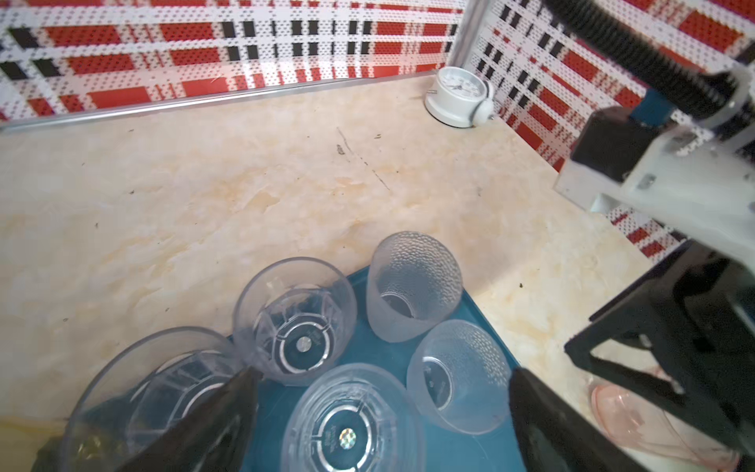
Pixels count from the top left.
tool tip to the tray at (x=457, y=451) along axis: 2.8 inches
the tray horizontal side vs hand: right
Vertical direction from the tool axis to the tray in wrist view: down
